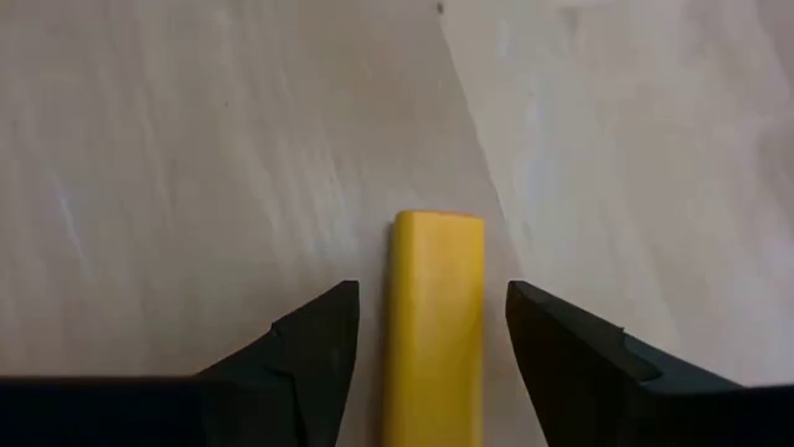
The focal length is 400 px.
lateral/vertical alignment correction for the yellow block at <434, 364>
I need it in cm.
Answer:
Left: 0.2 centimeters / down: 1.1 centimeters.
